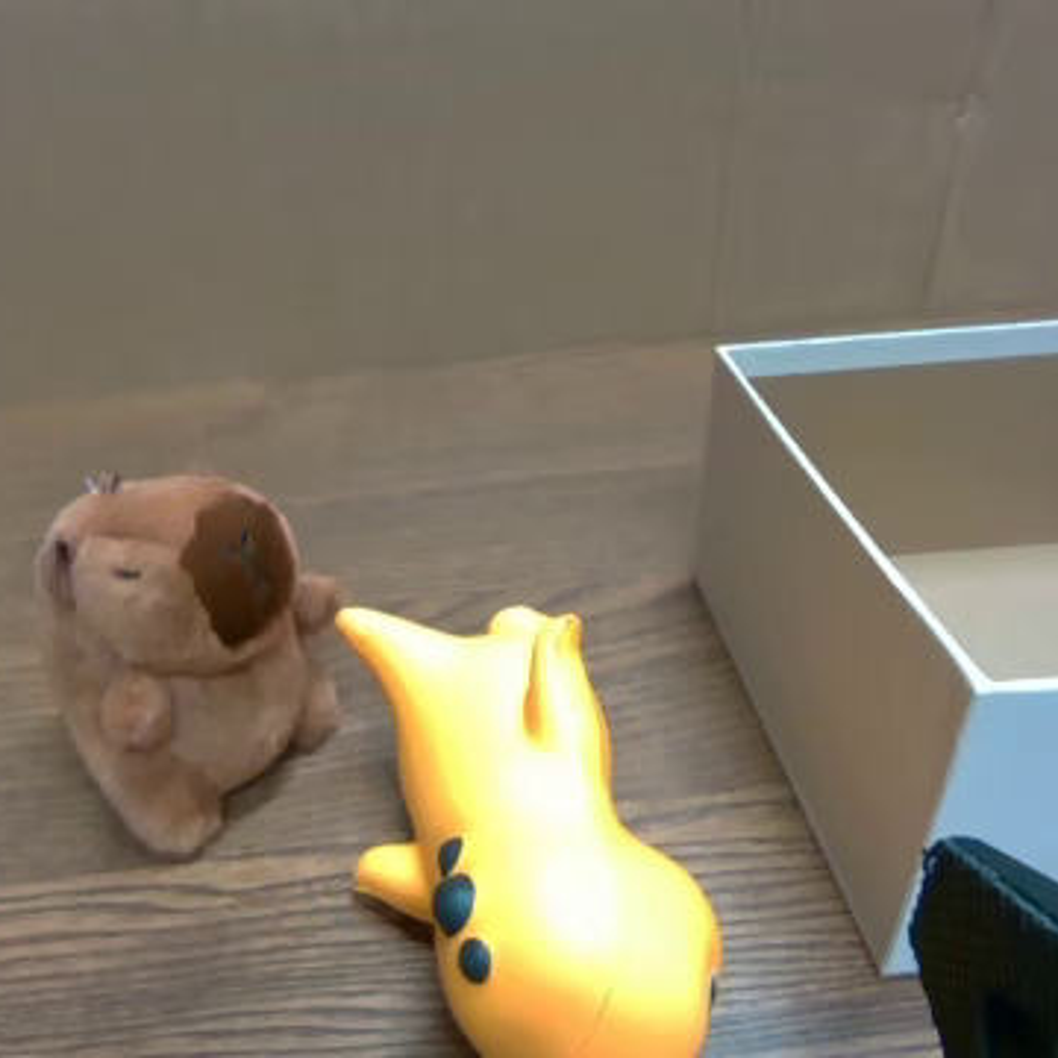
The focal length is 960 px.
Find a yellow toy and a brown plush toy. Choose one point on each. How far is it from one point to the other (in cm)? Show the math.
Yellow toy: pixel (574, 915), depth ≈ 20.1 cm
Brown plush toy: pixel (189, 612), depth ≈ 25.9 cm
Gap in the image plane ≈ 11.4 cm
Depth gap = 25.9 - 20.1 = 5.8 cm
Distance = √(gap in the image plane² + depth gap²) = √(11.4² + 5.8²) = 12.8 cm
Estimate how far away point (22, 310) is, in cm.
56.3
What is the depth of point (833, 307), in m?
0.622
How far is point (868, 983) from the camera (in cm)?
25.1
